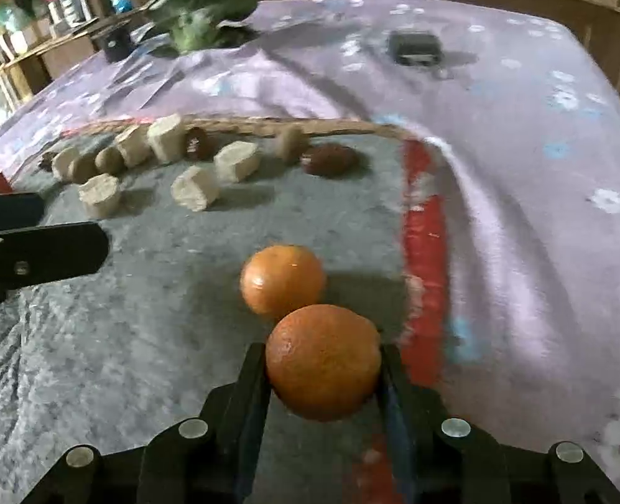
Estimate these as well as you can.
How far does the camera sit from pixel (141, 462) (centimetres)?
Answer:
6.2 cm
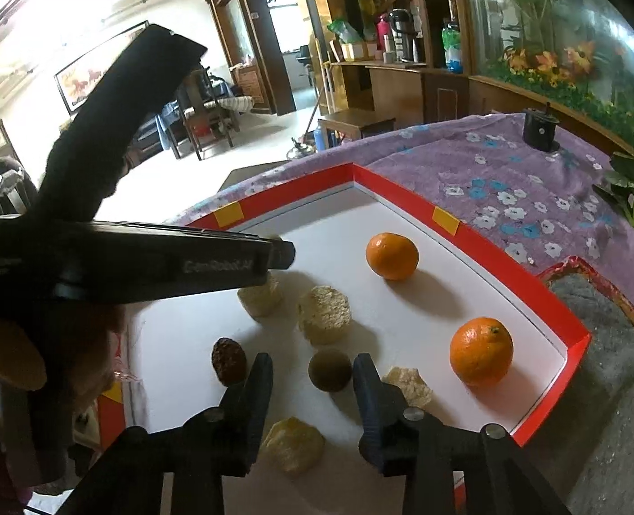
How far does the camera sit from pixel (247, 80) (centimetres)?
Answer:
341.7 cm
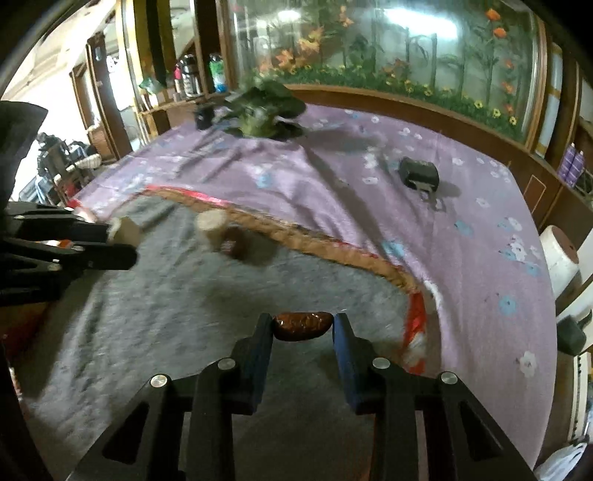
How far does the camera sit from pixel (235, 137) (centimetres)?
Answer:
38.7 cm
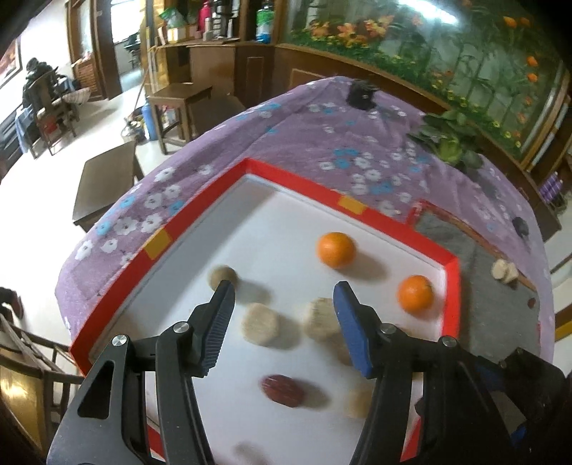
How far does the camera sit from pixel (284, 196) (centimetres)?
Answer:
23.5 cm
